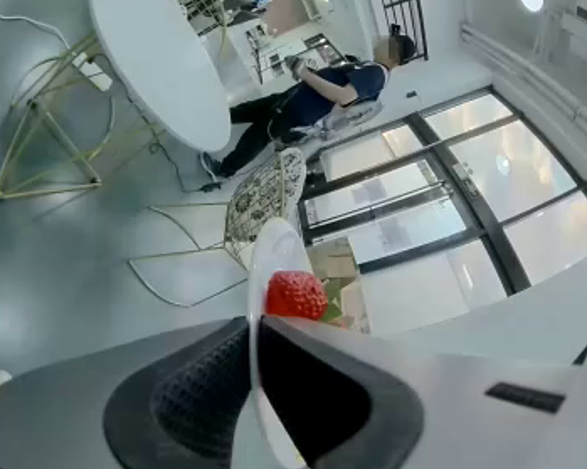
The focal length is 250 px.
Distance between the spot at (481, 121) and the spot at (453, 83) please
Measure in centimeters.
100.0 centimeters
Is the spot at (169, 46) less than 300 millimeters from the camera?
no
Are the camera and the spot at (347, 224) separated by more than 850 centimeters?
no
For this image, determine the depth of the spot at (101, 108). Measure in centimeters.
89.0 centimeters
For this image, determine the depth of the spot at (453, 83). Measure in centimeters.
418.5 centimeters
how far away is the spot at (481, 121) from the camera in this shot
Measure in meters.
3.921 meters
